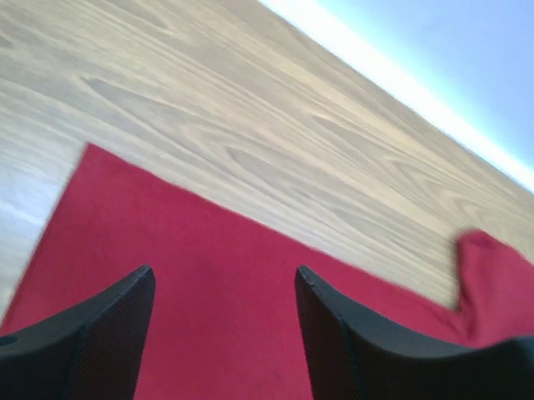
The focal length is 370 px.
Depth-wise, along the approach, the red cloth at [224, 377] lies in front of the fingers by 17 mm.
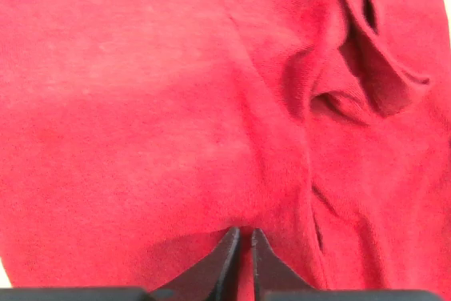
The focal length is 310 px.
Depth-wise, along the approach, the red cloth at [165, 123] lies in front of the fingers by 26 mm.
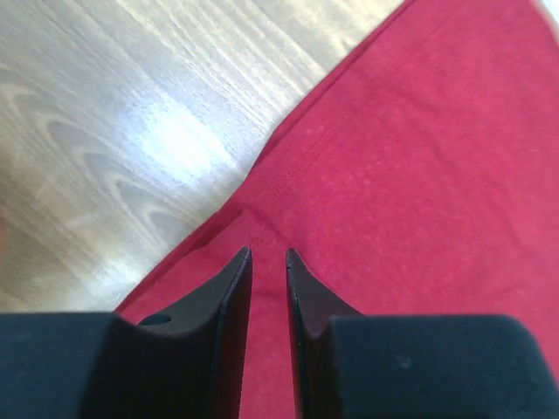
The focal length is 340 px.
Depth-wise, along the approach, the red cloth at [408, 179] lies in front of the fingers by 91 mm.
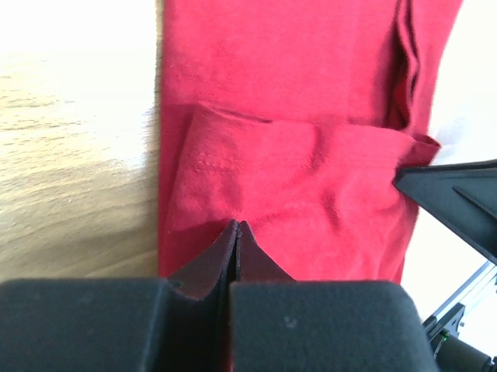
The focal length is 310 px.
Depth-wise, along the approach, the red cloth at [296, 102] lies in front of the fingers by 66 mm.
